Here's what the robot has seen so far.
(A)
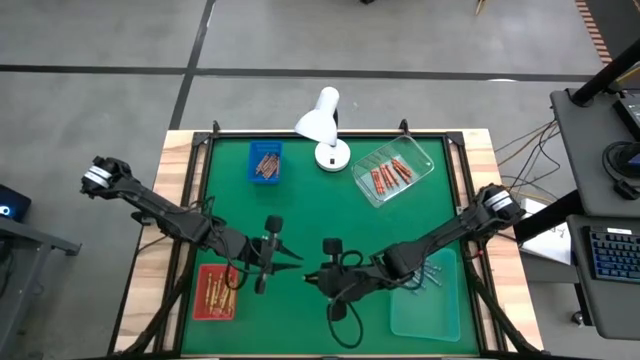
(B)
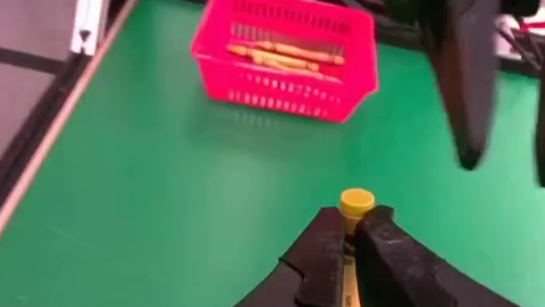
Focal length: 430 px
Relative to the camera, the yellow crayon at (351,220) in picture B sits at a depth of 98 millimeters.
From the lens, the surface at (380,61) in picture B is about 464 millimeters away.
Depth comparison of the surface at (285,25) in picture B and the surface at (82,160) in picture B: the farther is the surface at (285,25) in picture B.
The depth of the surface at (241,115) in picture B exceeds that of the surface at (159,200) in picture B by 63 millimeters.
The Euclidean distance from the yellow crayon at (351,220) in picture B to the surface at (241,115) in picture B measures 295 millimeters.
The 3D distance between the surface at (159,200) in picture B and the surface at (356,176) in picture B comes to 158 millimeters.
